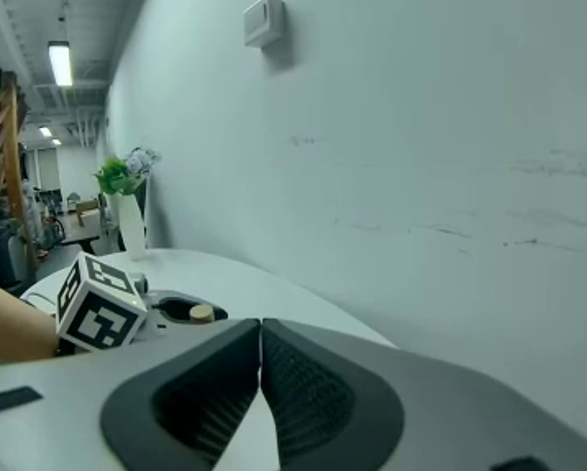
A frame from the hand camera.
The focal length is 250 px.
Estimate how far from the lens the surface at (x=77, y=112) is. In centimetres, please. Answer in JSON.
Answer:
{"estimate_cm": 292.2}
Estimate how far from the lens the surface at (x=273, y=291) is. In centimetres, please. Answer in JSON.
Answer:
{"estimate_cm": 54.5}
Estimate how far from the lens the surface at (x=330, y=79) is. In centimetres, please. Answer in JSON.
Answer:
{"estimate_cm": 36.6}
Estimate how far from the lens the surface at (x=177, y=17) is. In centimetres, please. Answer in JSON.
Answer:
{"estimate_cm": 69.2}
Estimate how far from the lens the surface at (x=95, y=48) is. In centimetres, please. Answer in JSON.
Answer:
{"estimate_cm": 193.7}
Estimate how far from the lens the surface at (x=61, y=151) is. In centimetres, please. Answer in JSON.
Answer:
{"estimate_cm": 321.7}
